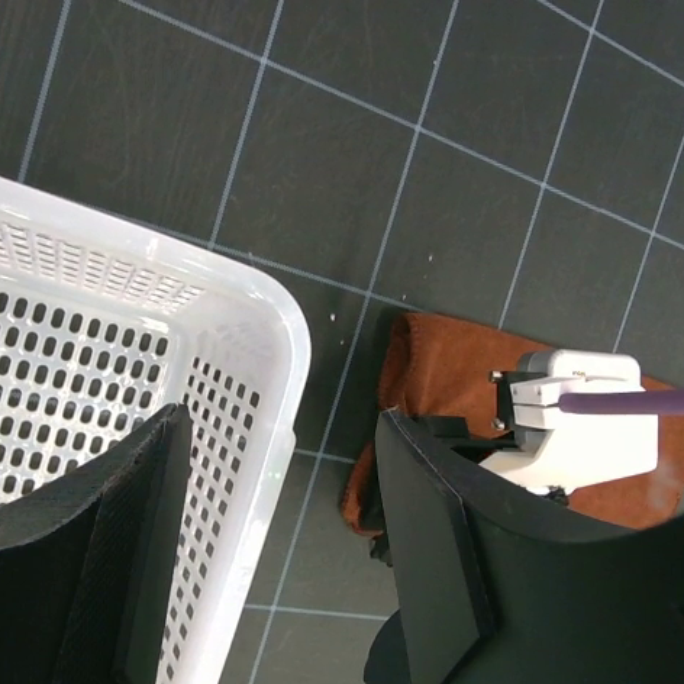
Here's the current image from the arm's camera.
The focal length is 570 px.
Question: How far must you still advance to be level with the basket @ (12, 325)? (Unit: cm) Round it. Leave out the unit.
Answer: 12

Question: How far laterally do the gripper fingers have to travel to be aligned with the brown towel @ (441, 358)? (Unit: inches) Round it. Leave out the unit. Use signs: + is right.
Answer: 4

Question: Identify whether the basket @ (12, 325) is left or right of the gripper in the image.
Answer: left

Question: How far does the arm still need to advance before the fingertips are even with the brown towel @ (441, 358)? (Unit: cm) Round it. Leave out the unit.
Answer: 15

